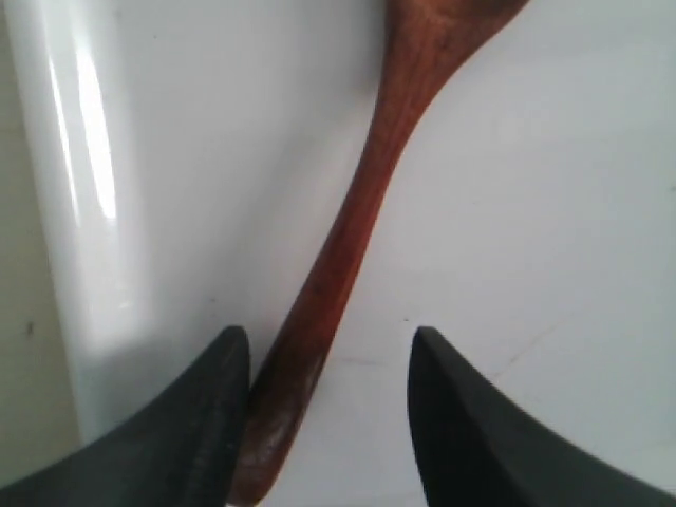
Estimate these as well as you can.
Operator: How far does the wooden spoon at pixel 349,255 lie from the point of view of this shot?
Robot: 11.7 cm.
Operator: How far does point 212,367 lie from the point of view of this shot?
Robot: 9.6 cm.
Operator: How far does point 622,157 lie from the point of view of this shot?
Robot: 14.6 cm.
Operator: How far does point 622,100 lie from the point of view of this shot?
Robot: 14.4 cm.
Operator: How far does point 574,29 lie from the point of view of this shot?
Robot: 13.9 cm.
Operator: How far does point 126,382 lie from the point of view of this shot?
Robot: 12.8 cm.
